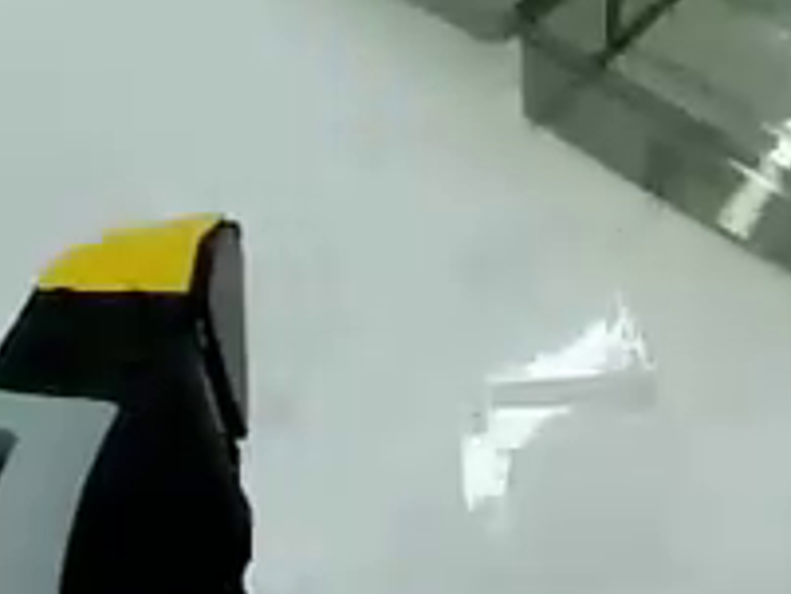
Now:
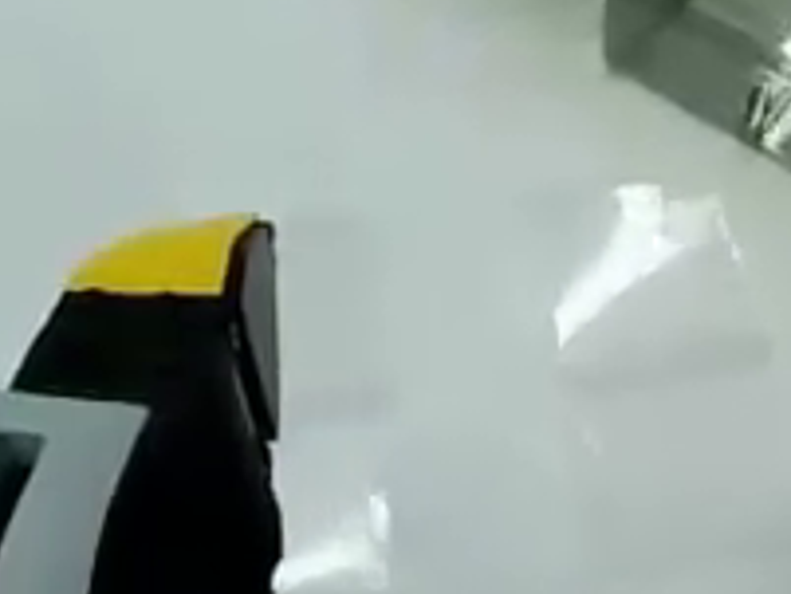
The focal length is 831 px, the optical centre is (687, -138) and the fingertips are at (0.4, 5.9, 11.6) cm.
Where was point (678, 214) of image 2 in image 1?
[590, 264]
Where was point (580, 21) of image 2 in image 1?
[500, 76]
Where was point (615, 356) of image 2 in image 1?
[532, 400]
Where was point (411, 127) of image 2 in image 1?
[341, 173]
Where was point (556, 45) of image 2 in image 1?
[479, 99]
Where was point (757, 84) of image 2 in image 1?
[671, 140]
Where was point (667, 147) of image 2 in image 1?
[580, 199]
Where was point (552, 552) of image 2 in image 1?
[476, 589]
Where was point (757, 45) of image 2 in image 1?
[672, 103]
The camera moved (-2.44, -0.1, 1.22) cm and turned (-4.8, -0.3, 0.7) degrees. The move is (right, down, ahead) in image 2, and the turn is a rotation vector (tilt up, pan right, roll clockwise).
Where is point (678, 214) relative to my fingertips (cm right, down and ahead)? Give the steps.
In image 1: (590, 264)
Lens distortion: too large to triangulate
Depth ≈ 21.7 cm
Right of the camera ≈ -0.2 cm
Down from the camera ≈ 9.8 cm
Offset = (right, down, depth) − fingertips = (-0.2, 9.8, 21.7) − (0.4, 5.9, 11.6) = (-0.6, 3.9, 10.1) cm
Between the fingers? no
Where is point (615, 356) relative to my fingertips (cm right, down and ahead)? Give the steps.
In image 1: (532, 400)
Lens distortion: too large to triangulate
Depth ≈ 18.0 cm
Right of the camera ≈ -1.8 cm
Down from the camera ≈ 12.3 cm
Offset = (right, down, depth) − fingertips = (-1.8, 12.3, 18.0) − (0.4, 5.9, 11.6) = (-2.2, 6.4, 6.4) cm
Between the fingers? no
